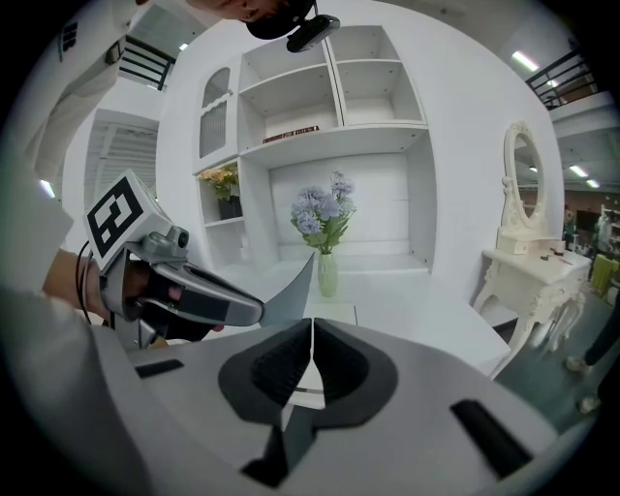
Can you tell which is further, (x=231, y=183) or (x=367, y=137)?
(x=231, y=183)

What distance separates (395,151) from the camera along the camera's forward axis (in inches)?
22.25

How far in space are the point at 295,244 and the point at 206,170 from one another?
546 millimetres

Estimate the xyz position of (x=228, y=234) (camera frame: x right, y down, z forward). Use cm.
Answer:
(-49.1, -8.3, 78.8)

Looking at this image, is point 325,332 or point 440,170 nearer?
point 325,332

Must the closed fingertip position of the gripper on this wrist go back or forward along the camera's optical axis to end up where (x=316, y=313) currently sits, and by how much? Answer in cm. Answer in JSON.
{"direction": "forward", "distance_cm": 23.1}

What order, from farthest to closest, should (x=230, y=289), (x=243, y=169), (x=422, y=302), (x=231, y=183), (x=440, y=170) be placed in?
(x=231, y=183)
(x=243, y=169)
(x=440, y=170)
(x=422, y=302)
(x=230, y=289)

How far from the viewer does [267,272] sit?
0.653 metres

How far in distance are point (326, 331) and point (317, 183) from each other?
2.372 ft

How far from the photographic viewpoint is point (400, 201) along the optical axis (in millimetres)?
634

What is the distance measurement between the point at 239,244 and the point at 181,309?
878mm

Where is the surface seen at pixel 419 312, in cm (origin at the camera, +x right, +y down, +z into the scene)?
(25.6, 15.1, 29.0)

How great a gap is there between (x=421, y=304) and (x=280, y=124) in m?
0.999

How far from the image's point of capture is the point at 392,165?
0.599 metres

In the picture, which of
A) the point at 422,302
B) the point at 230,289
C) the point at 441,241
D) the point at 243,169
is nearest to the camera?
the point at 230,289

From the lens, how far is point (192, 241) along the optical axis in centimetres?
102.5

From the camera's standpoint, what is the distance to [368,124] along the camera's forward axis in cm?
37.8

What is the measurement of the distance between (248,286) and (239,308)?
0.452 meters

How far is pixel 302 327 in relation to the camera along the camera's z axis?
9.4 centimetres

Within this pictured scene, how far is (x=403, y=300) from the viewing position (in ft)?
1.136

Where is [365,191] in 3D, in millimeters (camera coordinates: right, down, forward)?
(256, -279, 660)

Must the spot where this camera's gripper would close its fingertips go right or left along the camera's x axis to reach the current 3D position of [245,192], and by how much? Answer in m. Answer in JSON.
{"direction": "left", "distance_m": 0.266}

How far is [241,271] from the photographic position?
0.683 metres

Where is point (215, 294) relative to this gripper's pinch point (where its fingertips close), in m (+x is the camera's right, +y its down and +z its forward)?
(-0.074, -0.015, 0.000)

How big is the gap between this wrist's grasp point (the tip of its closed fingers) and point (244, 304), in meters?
0.057

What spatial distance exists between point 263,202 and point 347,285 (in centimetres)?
53.7
